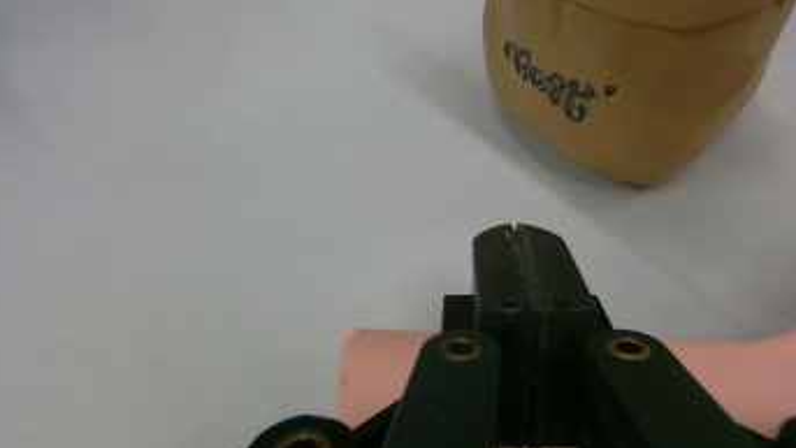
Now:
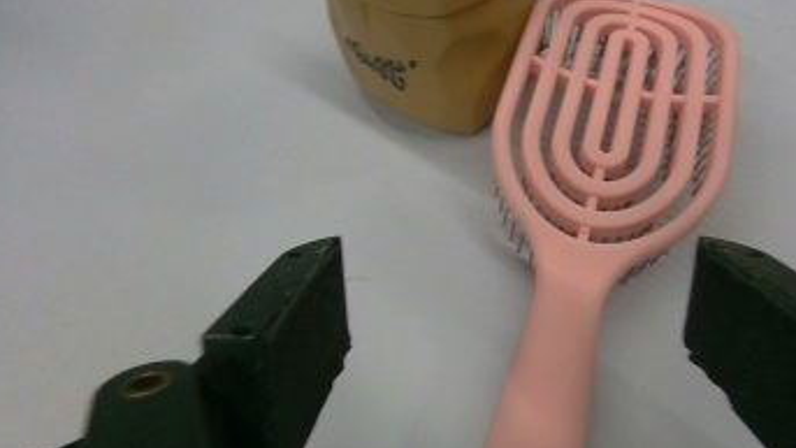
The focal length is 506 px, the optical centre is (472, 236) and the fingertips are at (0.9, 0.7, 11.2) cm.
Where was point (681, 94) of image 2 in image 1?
out of view
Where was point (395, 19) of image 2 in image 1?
[606, 25]
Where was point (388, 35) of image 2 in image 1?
[585, 47]
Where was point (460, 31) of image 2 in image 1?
[700, 53]
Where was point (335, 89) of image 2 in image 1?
[467, 107]
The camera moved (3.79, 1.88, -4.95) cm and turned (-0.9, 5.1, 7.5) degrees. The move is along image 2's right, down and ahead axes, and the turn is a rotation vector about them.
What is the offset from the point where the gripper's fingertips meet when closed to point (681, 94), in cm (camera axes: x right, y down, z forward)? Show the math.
In image 1: out of view, so can't triangulate
Estimated depth ≈ 16.5 cm
Right of the camera = (x − centre x) × depth ÷ focal length = (681 − 472) × 16.5 ÷ 506 = 6.8 cm
Down from the camera = (y − centre y) × depth ÷ focal length = (94 − 236) × 16.5 ÷ 506 = -4.6 cm
Offset = (right, down, depth) − fingertips = (6.8, -4.6, 16.5) − (0.9, 0.7, 11.2) = (5.9, -5.3, 5.3) cm
Between the fingers? no
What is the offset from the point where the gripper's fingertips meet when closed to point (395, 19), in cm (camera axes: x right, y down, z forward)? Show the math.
In image 1: (606, 25)
Lens distortion: small
Without the rotation = (606, 25) rotated by (0.9, -5.1, -7.5) degrees = (531, 7)
Parallax in x = 531 − 395 = 136 px
Pixels from centre = 531 − 472 = 59 px
Depth = (focal length × move right − pixels from centre × move ahead) ÷ parallax = (506 × 3.79 − 59 × (-4.95)) ÷ 136 = (1917.74 − (-292.05)) ÷ 136 = 2209.79 ÷ 136 = 16.2 cm
Right of the camera = (x − centre x) × depth ÷ focal length = (395 − 472) × 16.2 ÷ 506 = -2.5 cm
Down from the camera = (y − centre y) × depth ÷ focal length = (19 − 236) × 16.2 ÷ 506 = -6.9 cm
Offset = (right, down, depth) − fingertips = (-2.5, -6.9, 16.2) − (0.9, 0.7, 11.2) = (-3.4, -7.6, 5.0) cm
Between the fingers? no
